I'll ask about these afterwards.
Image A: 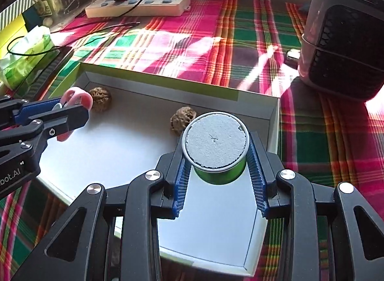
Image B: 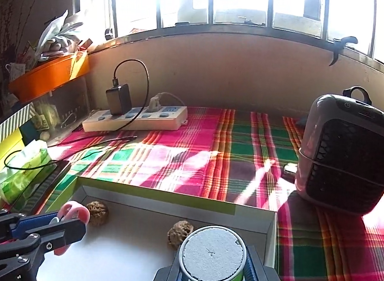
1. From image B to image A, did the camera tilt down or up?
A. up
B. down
B
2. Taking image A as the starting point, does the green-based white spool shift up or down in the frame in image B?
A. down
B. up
A
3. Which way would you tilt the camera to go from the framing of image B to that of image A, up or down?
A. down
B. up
A
